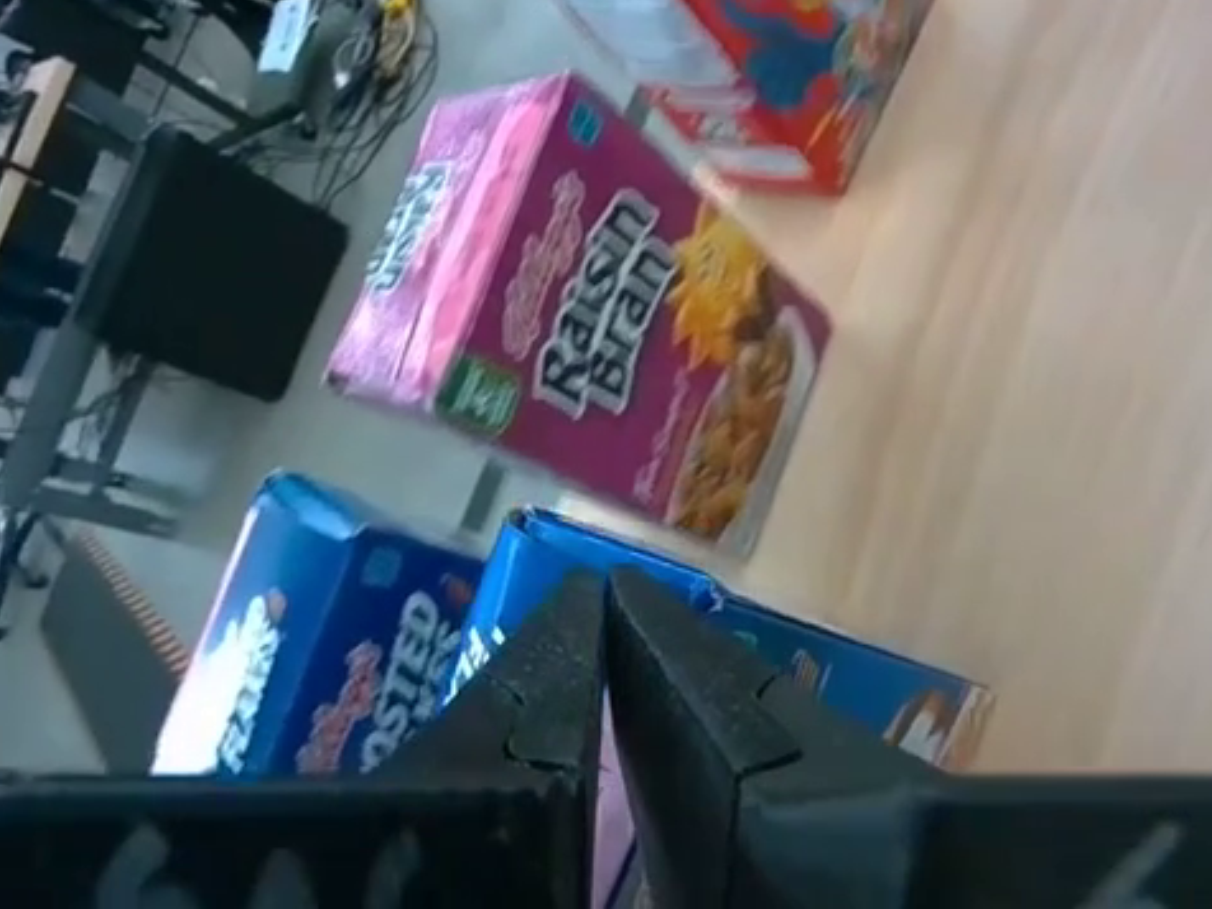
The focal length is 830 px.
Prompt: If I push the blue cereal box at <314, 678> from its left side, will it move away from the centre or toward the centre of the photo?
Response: Toward the centre.

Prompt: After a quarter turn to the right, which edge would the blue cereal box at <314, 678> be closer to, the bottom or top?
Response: Top.

